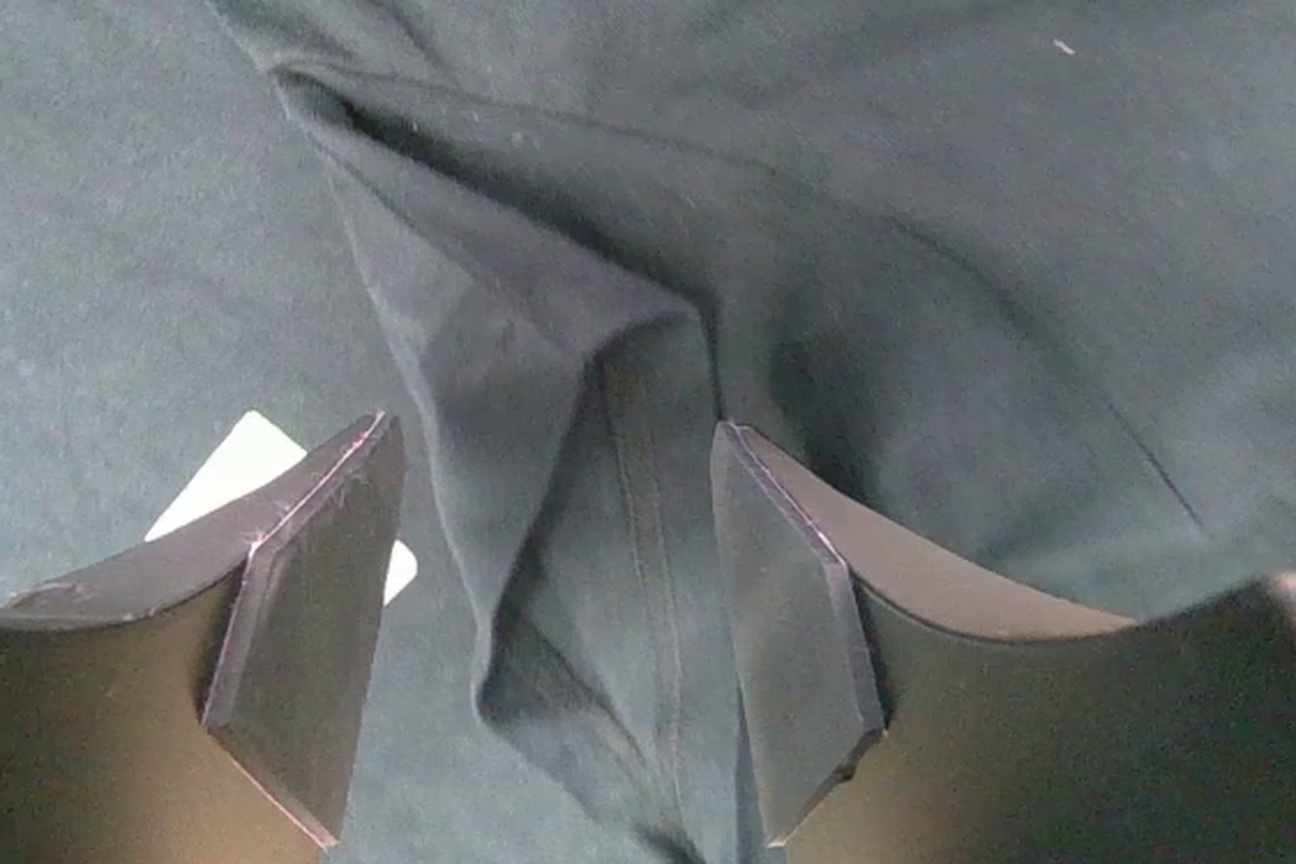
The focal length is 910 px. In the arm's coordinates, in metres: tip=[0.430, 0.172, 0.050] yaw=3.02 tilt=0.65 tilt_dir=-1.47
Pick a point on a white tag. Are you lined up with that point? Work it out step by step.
White tag: pixel (254, 452)
Going straight down, the gripper lands at: (574, 396)
Gap right in the picture ≈ -0.074 m
Gap up in the picture ≈ -0.021 m
Picture right, in the arm's axes = (cos(yaw), sin(yaw)) = (cos(3.02), sin(3.02)) = (-0.993, 0.121)
Picture up, in the arm's axes = (-sin(yaw), cos(yaw)) = (-0.121, -0.993)
Move = gap right × picture right + gap up × picture up = -0.074 × (-0.993, 0.121) + (-0.021) × (-0.121, -0.993) = (0.076, 0.012) m
Goal = tip + move = (0.430, 0.172) + (0.076, 0.012) = (0.506, 0.184) m
Distance to move = √(0.076² + 0.012²) = 0.077 m
Lined up (within 0.02 m)? 0.077 ≥ 0.02, so no
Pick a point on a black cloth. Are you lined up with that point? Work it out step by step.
Black cloth: pixel (849, 118)
Going straight down, the gripper lands at: (574, 396)
Gap right in the picture ≈ 0.047 m
Gap up in the picture ≈ 0.052 m
Picture right, in the arm's axes = (cos(yaw), sin(yaw)) = (cos(3.02), sin(3.02)) = (-0.993, 0.121)
Picture up, in the arm's axes = (-sin(yaw), cos(yaw)) = (-0.121, -0.993)
Move = gap right × picture right + gap up × picture up = 0.047 × (-0.993, 0.121) + 0.052 × (-0.121, -0.993) = (-0.053, -0.046) m
Goal = tip + move = (0.430, 0.172) + (-0.053, -0.046) = (0.377, 0.126) m
Distance to move = √((-0.053)² + (-0.046)²) = 0.070 m
Lined up (within 0.02 m)? 0.070 ≥ 0.02, so no
